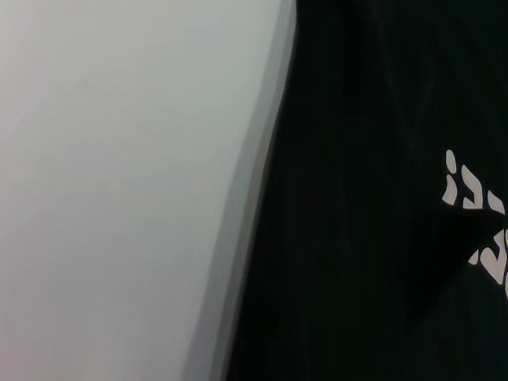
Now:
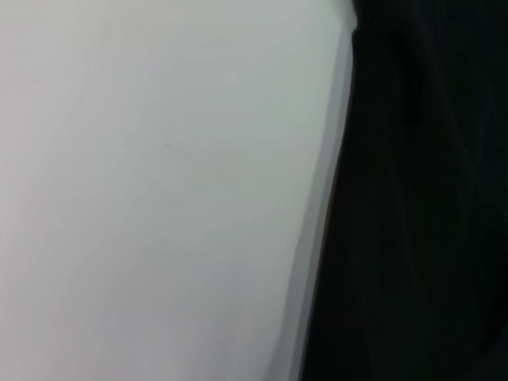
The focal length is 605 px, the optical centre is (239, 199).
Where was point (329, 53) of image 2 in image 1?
[271, 7]
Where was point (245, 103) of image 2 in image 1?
[177, 44]
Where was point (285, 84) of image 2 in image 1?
[223, 31]
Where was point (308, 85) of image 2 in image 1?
[247, 37]
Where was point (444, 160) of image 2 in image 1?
[383, 130]
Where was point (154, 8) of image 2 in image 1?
out of view
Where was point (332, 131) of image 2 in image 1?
[270, 89]
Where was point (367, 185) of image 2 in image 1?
[303, 148]
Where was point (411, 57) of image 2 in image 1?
[356, 20]
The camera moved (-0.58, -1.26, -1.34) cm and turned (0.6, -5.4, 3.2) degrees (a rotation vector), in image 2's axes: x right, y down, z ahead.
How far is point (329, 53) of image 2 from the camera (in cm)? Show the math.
In image 1: (271, 7)
Lens distortion: small
Corrected for the turn = (271, 7) rotated by (-0.6, 5.4, -3.2) degrees = (318, 9)
Shift in y = 9 - 53 = -44 px
Pixels from centre = 9 - 199 = -190 px
Depth = (focal length * move down - pixels from centre * move ahead) / shift = (605 * (-1.26) - (-190) * (-1.34)) / (-44) = (-762.3 - 254.6) / (-44) = -1016.9 / (-44) = 23.1 cm
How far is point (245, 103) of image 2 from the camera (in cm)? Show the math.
In image 1: (177, 44)
Lens distortion: small
Corrected for the turn = (177, 44) rotated by (-0.6, 5.4, -3.2) degrees = (226, 54)
Shift in y = 54 - 103 = -49 px
Pixels from centre = 54 - 199 = -145 px
Depth = (focal length * move down - pixels from centre * move ahead) / shift = (605 * (-1.26) - (-145) * (-1.34)) / (-49) = (-762.3 - 194.3) / (-49) = -956.6 / (-49) = 19.5 cm
